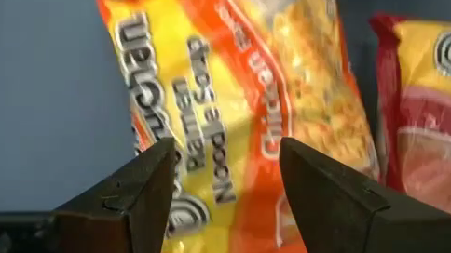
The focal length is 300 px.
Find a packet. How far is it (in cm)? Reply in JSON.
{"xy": [228, 39], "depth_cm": 12.6}
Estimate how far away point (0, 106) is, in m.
0.141
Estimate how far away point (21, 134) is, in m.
0.140
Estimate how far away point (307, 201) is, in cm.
8.4
